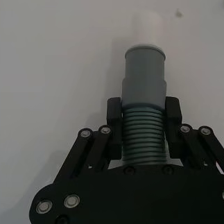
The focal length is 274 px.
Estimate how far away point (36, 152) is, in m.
0.150
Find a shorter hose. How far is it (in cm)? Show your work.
Location: (144, 74)
Edge pixels: (122, 104), (164, 104)
Apparent size = 164 - 122 = 42 px
True size ≈ 2.4 cm
Depth = focal length · true size / apparent size = 274 · 2.4 / 42 = 15.7 cm
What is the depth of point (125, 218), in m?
0.092
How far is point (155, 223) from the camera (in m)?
0.090
